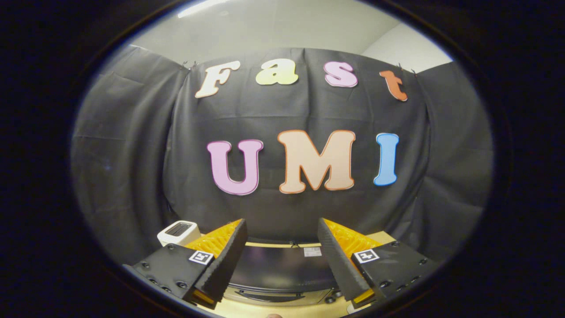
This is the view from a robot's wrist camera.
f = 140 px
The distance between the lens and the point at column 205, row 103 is 0.67 m.
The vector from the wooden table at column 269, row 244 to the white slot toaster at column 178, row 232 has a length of 0.47 m.
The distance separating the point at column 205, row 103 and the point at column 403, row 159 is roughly 1.20 m.
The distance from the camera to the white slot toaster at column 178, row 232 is 0.42 m.
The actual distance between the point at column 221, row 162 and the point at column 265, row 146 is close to 0.25 m.
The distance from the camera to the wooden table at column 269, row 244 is 0.67 m.
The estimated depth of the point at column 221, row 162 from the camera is 0.68 m.
